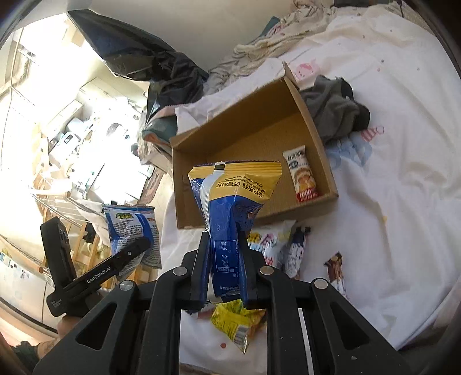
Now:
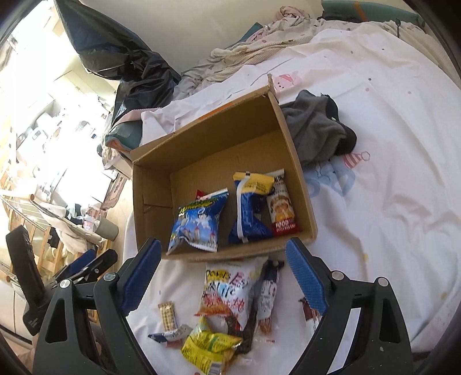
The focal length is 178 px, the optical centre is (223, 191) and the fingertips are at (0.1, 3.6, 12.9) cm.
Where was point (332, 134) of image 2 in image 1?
[347, 111]
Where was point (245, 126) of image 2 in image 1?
[269, 110]
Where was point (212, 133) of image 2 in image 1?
[242, 117]
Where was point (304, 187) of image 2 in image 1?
[324, 160]
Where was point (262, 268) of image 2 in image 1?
[290, 233]
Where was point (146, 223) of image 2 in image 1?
[186, 200]
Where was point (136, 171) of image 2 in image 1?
[175, 155]
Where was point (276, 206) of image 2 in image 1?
[299, 177]
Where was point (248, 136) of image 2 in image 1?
[274, 119]
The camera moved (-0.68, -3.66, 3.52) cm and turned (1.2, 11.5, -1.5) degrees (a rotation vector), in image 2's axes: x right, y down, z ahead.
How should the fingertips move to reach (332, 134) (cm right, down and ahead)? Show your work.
Same point in image 1: (347, 111)
Lens distortion: too large to triangulate
Estimated depth ≈ 23.3 cm
Right of the camera ≈ 17.3 cm
Down from the camera ≈ -9.0 cm
Offset = (right, down, depth) - fingertips = (17.3, -9.0, 23.3) - (0.1, 3.6, 12.9) = (17.2, -12.6, 10.4) cm
Between the fingers? no
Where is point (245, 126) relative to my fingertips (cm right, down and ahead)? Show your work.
Same point in image 1: (269, 110)
Lens distortion: too large to triangulate
Estimated depth ≈ 26.4 cm
Right of the camera ≈ 3.5 cm
Down from the camera ≈ -10.2 cm
Offset = (right, down, depth) - fingertips = (3.5, -10.2, 26.4) - (0.1, 3.6, 12.9) = (3.4, -13.8, 13.5) cm
Between the fingers? no
